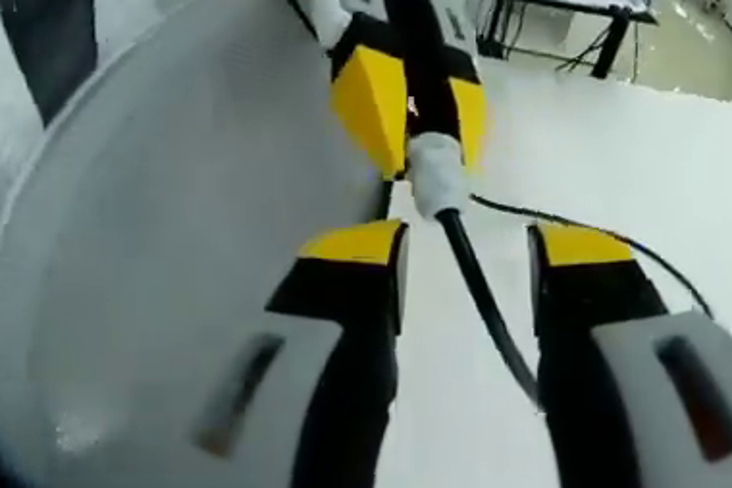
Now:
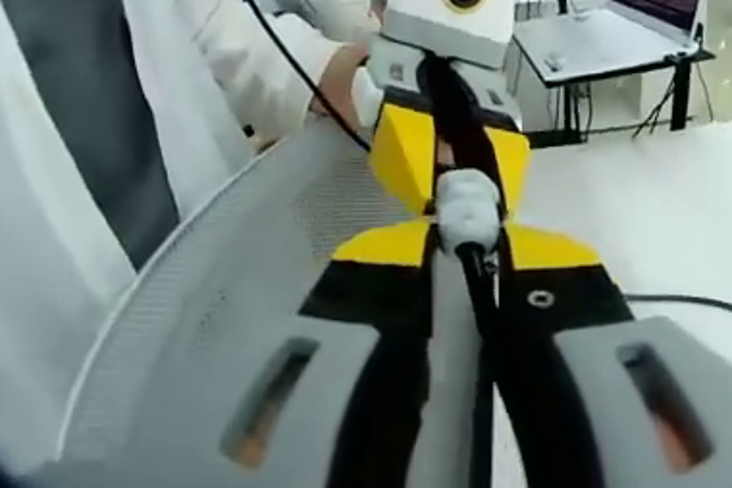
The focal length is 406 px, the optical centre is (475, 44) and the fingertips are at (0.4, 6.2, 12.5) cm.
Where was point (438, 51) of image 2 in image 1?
out of view
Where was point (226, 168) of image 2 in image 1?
[154, 7]
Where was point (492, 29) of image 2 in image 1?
out of view
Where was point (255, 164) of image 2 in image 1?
[183, 10]
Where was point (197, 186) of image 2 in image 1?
[121, 23]
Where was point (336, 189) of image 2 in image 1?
[260, 53]
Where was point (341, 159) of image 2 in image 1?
[274, 21]
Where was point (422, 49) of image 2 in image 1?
out of view
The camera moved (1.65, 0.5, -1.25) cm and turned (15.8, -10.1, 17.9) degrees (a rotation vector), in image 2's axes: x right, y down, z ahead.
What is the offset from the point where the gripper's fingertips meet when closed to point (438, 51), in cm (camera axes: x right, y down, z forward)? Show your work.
In image 1: out of view, so can't triangulate
Depth: about 24.1 cm
Right of the camera = (x - centre x) * depth / focal length = (438 - 475) * 24.1 / 406 = -2.2 cm
Down from the camera = (y - centre y) * depth / focal length = (51 - 44) * 24.1 / 406 = 0.4 cm
From the fingertips = (right, down, depth) - fingertips = (-2.2, 0.4, 24.1) - (0.4, 6.2, 12.5) = (-2.6, -5.8, 11.6) cm
Between the fingers? no
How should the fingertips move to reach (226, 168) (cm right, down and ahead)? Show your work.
In image 1: (154, 7)
Lens distortion: too large to triangulate
Depth: about 22.8 cm
Right of the camera: about -16.8 cm
Down from the camera: about 8.4 cm
From the fingertips = (right, down, depth) - fingertips = (-16.8, 8.4, 22.8) - (0.4, 6.2, 12.5) = (-17.2, 2.2, 10.3) cm
Between the fingers? no
